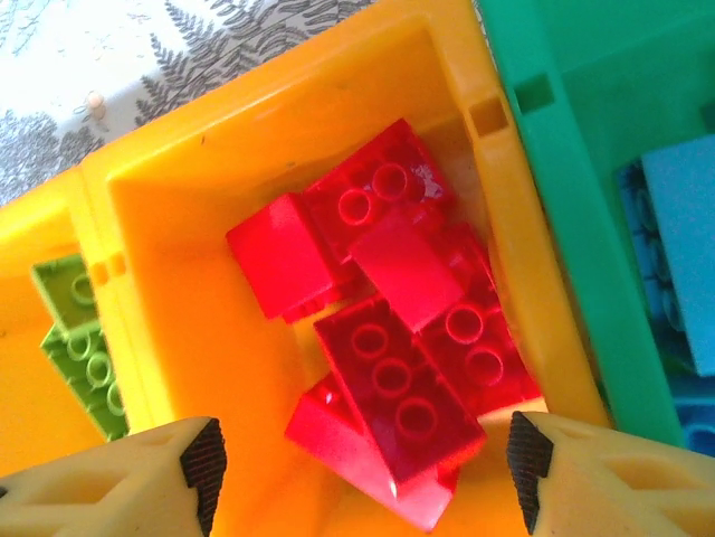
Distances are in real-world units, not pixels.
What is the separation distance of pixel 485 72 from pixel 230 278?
0.118 meters

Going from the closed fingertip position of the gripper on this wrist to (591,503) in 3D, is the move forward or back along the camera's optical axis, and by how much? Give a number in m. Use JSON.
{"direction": "back", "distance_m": 0.030}

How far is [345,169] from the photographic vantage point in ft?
0.526

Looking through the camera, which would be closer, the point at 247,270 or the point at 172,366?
the point at 172,366

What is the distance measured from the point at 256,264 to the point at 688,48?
0.536 ft

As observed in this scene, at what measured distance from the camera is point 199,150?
12.5 cm

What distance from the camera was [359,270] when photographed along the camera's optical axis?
0.169m

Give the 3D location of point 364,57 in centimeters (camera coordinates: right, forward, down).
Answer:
(0.1, 10.3, -5.0)

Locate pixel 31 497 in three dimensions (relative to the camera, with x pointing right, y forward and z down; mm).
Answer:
(-46, 61, 32)

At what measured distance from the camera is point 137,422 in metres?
0.133

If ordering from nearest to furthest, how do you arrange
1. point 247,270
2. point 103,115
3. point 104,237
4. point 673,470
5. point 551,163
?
point 673,470
point 551,163
point 104,237
point 247,270
point 103,115

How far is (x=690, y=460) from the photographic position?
68 millimetres

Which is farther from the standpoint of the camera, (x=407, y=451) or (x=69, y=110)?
(x=69, y=110)

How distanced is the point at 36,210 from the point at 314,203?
0.302ft

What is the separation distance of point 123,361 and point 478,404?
117mm

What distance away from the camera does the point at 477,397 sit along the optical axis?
0.151m

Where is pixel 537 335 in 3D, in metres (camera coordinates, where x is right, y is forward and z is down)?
(0.038, 0.093, 0.014)

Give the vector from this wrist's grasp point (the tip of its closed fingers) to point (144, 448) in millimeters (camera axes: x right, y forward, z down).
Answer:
(-39, -18, -5)

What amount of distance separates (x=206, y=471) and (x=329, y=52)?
0.096m

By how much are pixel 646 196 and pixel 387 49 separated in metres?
0.087

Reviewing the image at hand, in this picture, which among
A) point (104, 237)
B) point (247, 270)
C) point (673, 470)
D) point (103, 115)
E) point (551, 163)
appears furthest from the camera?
point (103, 115)

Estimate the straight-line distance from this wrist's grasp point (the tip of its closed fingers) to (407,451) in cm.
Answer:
4.6

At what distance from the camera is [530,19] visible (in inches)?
3.43

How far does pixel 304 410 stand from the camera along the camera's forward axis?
0.537 feet

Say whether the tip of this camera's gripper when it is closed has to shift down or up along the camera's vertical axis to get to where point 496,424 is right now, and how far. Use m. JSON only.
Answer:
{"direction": "down", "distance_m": 0.025}

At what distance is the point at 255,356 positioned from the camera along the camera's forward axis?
0.555 feet
